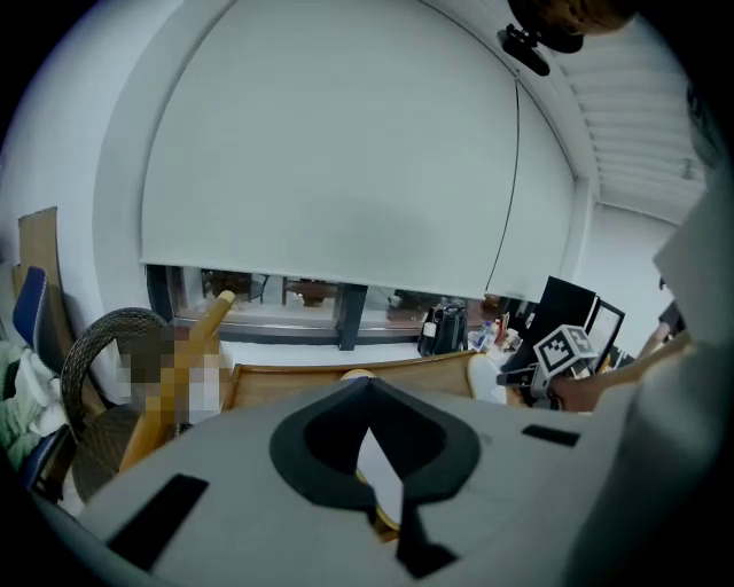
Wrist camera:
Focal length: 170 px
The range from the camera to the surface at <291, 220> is 53.2cm.
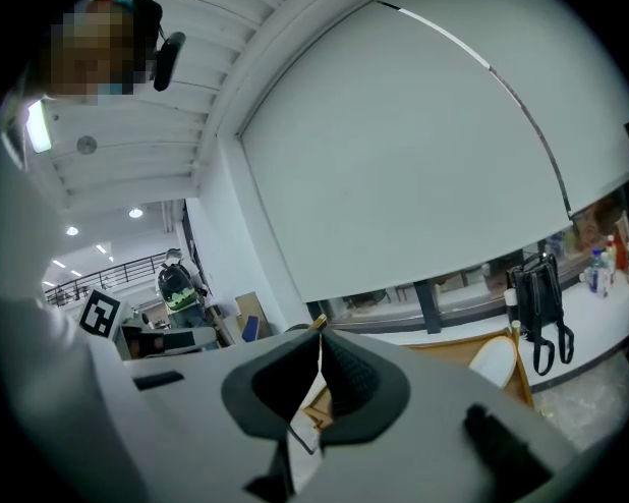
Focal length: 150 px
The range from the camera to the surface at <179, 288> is 115.3cm.
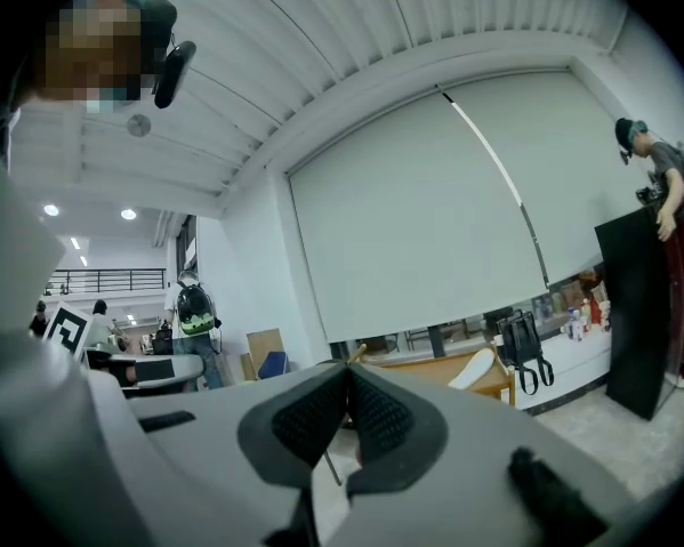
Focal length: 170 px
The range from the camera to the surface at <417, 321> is 113.9cm.
